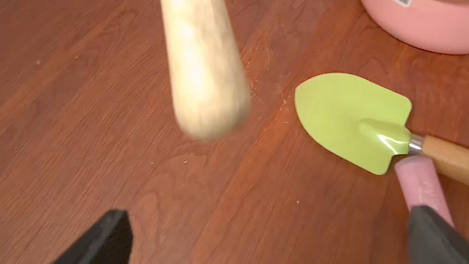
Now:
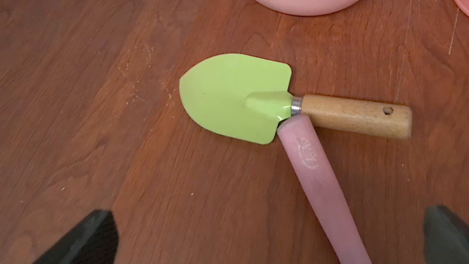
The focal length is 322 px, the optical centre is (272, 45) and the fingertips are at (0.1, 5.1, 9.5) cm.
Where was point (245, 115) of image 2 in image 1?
[357, 139]
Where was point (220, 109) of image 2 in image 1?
[332, 126]
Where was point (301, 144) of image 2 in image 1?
[423, 188]
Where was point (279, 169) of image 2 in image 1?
[388, 205]
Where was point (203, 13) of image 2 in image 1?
[323, 27]
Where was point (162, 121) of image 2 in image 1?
[276, 123]
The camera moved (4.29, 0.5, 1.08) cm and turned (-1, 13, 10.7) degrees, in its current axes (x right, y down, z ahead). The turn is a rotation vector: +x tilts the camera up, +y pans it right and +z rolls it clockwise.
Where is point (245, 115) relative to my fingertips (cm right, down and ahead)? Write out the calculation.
Same point in image 1: (357, 139)
Lens distortion: small
Without the rotation = (357, 139) rotated by (1, -13, -10.7) degrees = (297, 119)
Parallax in x = 297 - 245 = 52 px
Pixels from centre = 297 - 272 = 25 px
Depth = (focal length * move right - pixels from centre * move ahead) / parallax = (322 * 4.29 - 25 * 1.08) / 52 = (1381.38 - 27) / 52 = 1354.38 / 52 = 26.0 cm
Right of the camera: about -2.2 cm
Down from the camera: about 5.3 cm
Offset = (right, down, depth) - fingertips = (-2.2, 5.3, 26.0) - (0.1, 5.1, 9.5) = (-2.3, 0.2, 16.5) cm
Between the fingers? no
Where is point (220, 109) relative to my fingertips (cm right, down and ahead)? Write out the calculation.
Same point in image 1: (332, 126)
Lens distortion: small
Without the rotation = (332, 126) rotated by (1, -13, -10.7) degrees = (272, 113)
Parallax in x = 272 - 220 = 52 px
Pixels from centre = 272 - 272 = 0 px
Depth = (focal length * move right - pixels from centre * move ahead) / parallax = (322 * 4.29 - 0 * 1.08) / 52 = (1381.38 - 0) / 52 = 1381.38 / 52 = 26.6 cm
Right of the camera: about -4.3 cm
Down from the camera: about 4.9 cm
Offset = (right, down, depth) - fingertips = (-4.3, 4.9, 26.6) - (0.1, 5.1, 9.5) = (-4.4, -0.2, 17.1) cm
Between the fingers? no
